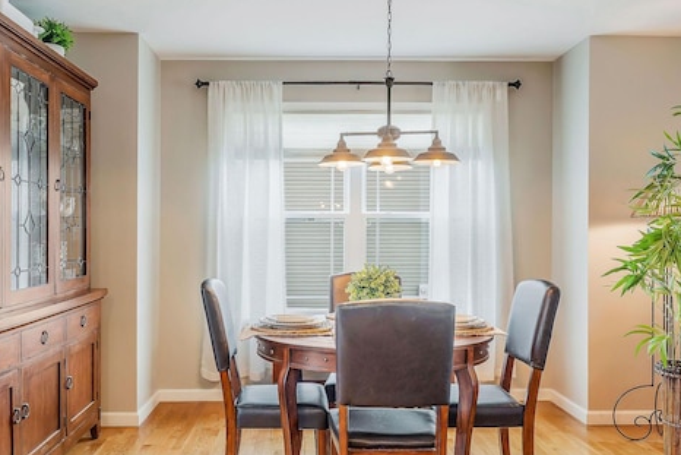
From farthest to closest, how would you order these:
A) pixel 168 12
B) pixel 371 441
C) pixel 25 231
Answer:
1. pixel 168 12
2. pixel 25 231
3. pixel 371 441

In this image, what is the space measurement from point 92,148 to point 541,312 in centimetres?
303

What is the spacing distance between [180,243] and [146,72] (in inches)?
50.2

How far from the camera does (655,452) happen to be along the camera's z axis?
12.8 feet

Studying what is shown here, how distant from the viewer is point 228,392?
2894 millimetres

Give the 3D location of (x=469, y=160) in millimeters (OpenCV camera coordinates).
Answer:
(965, -503, 4851)

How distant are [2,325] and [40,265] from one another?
711 mm

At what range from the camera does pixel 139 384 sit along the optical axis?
4.30 meters

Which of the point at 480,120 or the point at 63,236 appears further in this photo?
the point at 480,120

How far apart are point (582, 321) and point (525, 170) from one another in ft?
4.02

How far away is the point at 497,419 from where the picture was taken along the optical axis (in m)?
2.91

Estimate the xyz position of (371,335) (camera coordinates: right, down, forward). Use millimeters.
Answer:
(118, 411, 2436)

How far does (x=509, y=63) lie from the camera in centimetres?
501

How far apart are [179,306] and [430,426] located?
2749mm

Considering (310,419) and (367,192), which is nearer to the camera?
(310,419)

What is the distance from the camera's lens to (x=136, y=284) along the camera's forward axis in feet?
13.9

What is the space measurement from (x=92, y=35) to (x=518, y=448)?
12.5ft

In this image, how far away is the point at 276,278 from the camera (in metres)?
4.82

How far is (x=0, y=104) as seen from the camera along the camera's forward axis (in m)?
2.82

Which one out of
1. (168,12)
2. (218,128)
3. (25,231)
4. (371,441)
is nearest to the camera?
(371,441)

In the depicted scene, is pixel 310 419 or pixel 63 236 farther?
pixel 63 236

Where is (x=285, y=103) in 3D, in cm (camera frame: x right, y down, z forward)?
(-42, -95, 492)

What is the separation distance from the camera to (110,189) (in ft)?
13.9
